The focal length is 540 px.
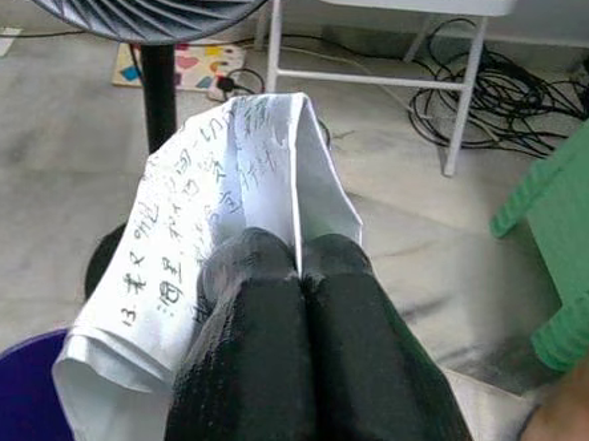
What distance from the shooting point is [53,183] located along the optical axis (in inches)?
38.99

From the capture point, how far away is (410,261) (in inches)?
39.57

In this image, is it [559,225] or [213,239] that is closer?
[213,239]

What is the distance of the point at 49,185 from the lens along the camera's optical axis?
38.94 inches

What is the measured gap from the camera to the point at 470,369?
2.943 feet

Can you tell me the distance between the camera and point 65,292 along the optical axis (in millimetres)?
868

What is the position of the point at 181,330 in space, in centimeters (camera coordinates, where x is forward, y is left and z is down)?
(10.0, 2.1, 2.1)

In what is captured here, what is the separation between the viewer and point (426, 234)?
105.1cm

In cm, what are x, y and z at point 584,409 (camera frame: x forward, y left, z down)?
(78.0, -39.5, 26.0)

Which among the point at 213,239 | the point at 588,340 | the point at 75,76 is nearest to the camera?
the point at 213,239

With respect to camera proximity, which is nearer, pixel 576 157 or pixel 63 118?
pixel 576 157

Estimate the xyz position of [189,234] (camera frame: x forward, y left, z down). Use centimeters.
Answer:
(11.3, 2.2, 0.3)

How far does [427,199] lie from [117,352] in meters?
1.06

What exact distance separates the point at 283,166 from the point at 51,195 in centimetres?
97.5

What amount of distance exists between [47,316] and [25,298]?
0.05 m

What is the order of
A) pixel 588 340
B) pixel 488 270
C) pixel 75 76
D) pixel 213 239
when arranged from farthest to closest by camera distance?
pixel 75 76 > pixel 488 270 > pixel 588 340 > pixel 213 239

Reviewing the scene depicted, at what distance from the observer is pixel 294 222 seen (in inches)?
4.12

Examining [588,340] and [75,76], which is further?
[75,76]

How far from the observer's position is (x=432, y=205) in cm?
110.0

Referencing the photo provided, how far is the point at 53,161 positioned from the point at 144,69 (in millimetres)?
530

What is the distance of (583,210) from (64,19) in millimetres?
785

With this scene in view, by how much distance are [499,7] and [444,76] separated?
1.575 ft

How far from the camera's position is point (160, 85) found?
602 millimetres
